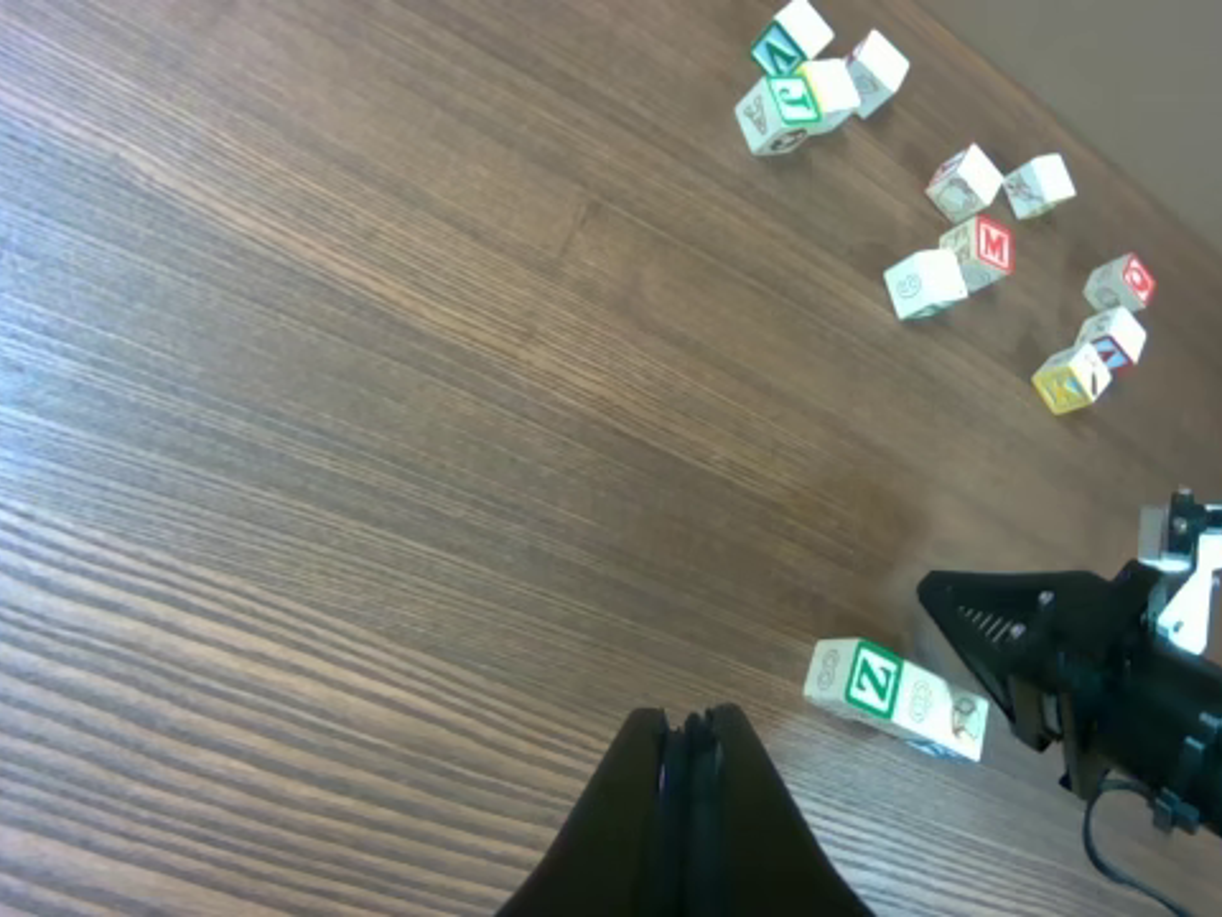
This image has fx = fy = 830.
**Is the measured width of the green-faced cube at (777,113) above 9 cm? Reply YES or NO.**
NO

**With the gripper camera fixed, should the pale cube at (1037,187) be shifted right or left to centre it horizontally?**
left

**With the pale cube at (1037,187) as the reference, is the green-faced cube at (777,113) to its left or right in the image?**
left

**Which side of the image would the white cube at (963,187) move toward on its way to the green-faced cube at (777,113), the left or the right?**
left

